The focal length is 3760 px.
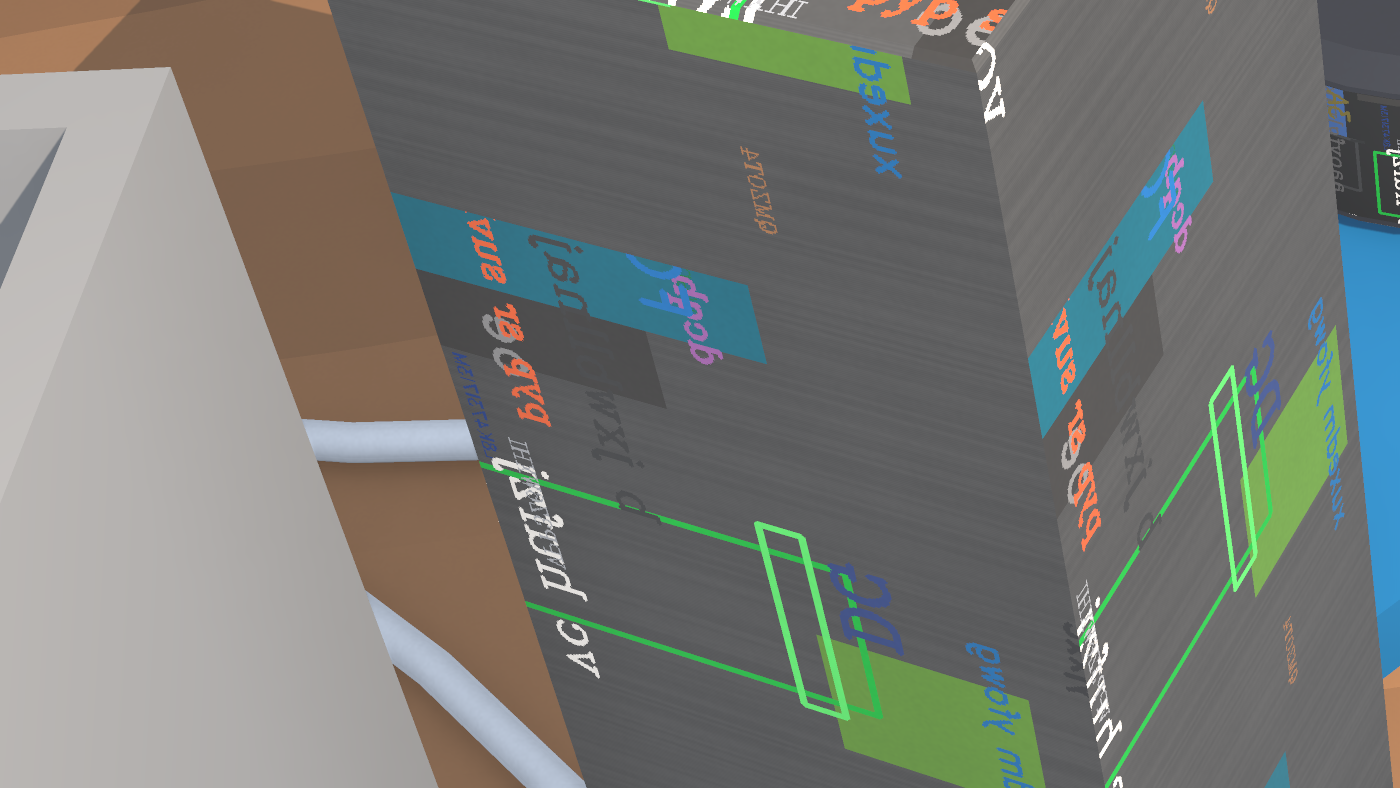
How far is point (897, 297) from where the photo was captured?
1.205 ft

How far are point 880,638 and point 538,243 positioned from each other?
0.059 meters

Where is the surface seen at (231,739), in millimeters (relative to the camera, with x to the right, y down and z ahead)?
(-52, 38, 417)

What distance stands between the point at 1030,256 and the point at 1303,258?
0.240 feet

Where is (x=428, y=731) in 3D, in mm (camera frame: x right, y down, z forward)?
(-40, 50, 560)

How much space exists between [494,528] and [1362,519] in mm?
170

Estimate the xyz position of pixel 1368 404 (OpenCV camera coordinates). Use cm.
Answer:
(9.8, 0.2, 55.3)

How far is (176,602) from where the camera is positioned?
402mm

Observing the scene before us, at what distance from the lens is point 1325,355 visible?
43.6 centimetres

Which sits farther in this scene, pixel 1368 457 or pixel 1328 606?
pixel 1368 457

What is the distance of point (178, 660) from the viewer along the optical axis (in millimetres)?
403

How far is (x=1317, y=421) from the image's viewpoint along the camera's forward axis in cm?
43.9

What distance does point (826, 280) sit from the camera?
0.371 meters

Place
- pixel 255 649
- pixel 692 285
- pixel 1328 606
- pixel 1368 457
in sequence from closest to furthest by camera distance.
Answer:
pixel 692 285 → pixel 255 649 → pixel 1328 606 → pixel 1368 457

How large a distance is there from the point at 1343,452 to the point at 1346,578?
0.020 meters

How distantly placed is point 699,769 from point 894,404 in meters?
0.086

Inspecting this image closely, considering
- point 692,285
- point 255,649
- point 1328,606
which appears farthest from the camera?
point 1328,606

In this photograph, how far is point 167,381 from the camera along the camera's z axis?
15.80 inches

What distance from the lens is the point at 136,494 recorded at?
1.287ft

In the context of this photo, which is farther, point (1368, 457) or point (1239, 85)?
point (1368, 457)

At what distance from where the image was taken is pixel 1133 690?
409 millimetres

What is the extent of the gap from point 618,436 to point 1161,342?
6.1cm

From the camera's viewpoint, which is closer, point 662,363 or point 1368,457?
point 662,363
